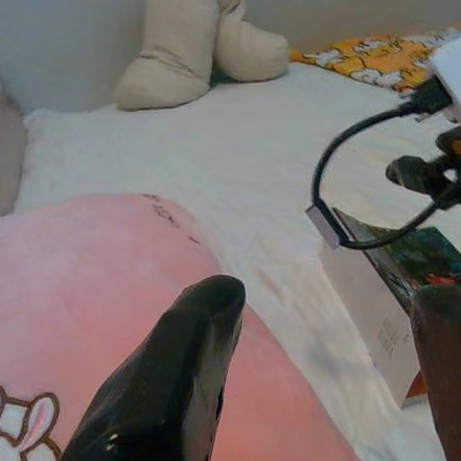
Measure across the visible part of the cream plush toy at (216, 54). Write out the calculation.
Actual size ≈ 37.0 cm
Edge pixels: (140, 54), (289, 54)
Apparent size = 289 - 140 = 149 px
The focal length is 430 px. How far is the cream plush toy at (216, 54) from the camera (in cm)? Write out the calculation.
Distance = focal length * actual size / apparent size = 430 * 37.0 / 149 = 106.8 cm
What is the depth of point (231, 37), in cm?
106.4
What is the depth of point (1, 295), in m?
0.25
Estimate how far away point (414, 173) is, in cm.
29.4
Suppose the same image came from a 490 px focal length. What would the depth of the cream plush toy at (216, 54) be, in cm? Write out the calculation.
Distance = focal length * actual size / apparent size = 490 * 37.0 / 149 = 121.7 cm
